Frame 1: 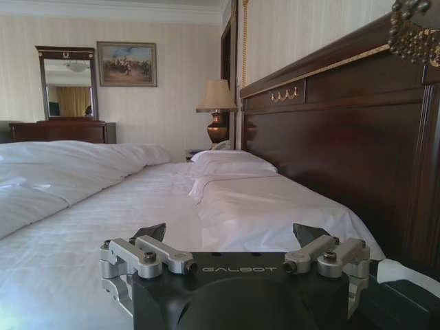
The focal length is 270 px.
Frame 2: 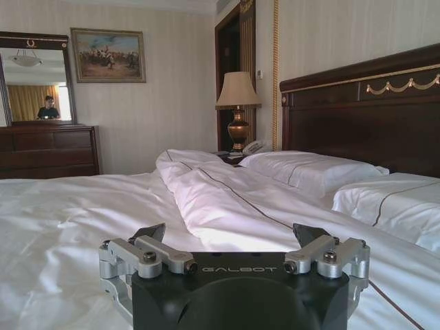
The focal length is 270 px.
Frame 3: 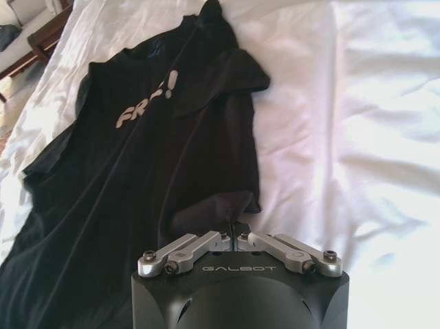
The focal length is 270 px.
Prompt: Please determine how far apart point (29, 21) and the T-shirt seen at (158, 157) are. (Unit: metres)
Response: 3.894

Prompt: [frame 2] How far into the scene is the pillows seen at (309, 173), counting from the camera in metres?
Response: 1.307

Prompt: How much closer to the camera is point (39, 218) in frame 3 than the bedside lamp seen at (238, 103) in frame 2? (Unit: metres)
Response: 1.889

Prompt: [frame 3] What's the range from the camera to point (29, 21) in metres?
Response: 3.166

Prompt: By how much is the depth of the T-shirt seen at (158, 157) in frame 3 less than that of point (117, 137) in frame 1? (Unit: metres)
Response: 3.504

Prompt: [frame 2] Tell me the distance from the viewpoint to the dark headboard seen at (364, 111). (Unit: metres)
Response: 1.403

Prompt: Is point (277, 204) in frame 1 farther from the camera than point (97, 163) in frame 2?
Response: no

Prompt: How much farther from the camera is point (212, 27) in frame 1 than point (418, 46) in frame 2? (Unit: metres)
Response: 2.646

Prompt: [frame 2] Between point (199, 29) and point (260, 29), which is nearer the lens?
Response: point (260, 29)

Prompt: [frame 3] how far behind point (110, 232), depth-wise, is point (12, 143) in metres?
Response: 0.356

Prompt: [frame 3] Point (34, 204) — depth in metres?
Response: 0.469

